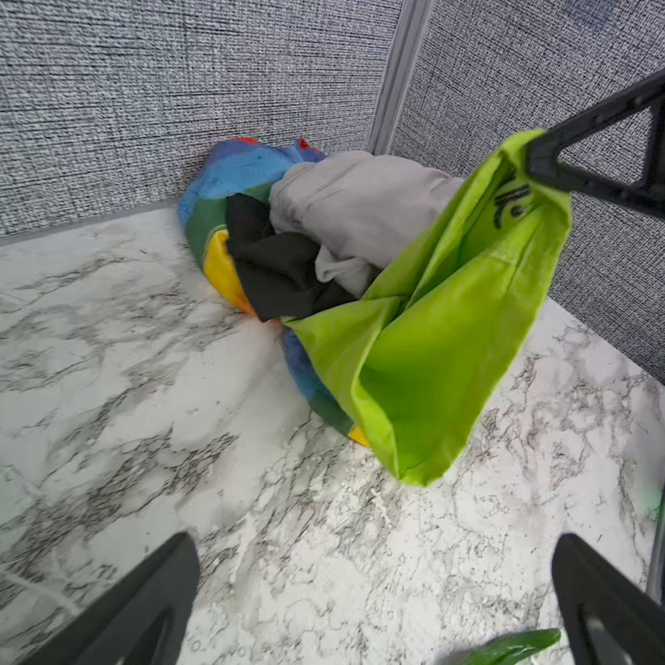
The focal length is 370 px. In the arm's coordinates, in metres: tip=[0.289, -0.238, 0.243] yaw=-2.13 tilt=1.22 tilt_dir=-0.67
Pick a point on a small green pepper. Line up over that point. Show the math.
Small green pepper: at (506, 644)
Where the gripper would land: (275, 653)
Offset right in the image ≈ 0.184 m
Offset up in the image ≈ 0.006 m
Image right, in the arm's axes = (cos(yaw), sin(yaw)) = (cos(-2.13), sin(-2.13)) = (-0.531, -0.848)
Image up, in the arm's axes = (-sin(yaw), cos(yaw)) = (0.848, -0.531)
Move = offset right × image right + offset up × image up = 0.184 × (-0.531, -0.848) + 0.006 × (0.848, -0.531) = (-0.093, -0.159) m
New position = tip + move = (0.289, -0.238) + (-0.093, -0.159) = (0.196, -0.397) m
Distance to move = √((-0.093)² + (-0.159)²) = 0.184 m
Lined up already (within 0.02 m)? 0.184 ≥ 0.02, so no
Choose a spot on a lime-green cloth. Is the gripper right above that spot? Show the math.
Lime-green cloth: at (431, 334)
Where the gripper would land: (275, 653)
Offset right in the image ≈ 0.061 m
Offset up in the image ≈ 0.142 m
Image right, in the arm's axes = (cos(yaw), sin(yaw)) = (cos(-2.13), sin(-2.13)) = (-0.531, -0.848)
Image up, in the arm's axes = (-sin(yaw), cos(yaw)) = (0.848, -0.531)
Move = offset right × image right + offset up × image up = 0.061 × (-0.531, -0.848) + 0.142 × (0.848, -0.531) = (0.088, -0.127) m
New position = tip + move = (0.289, -0.238) + (0.088, -0.127) = (0.377, -0.365) m
Distance to move = √(0.088² + (-0.127)²) = 0.155 m
Lined up (within 0.02 m)? 0.155 ≥ 0.02, so no
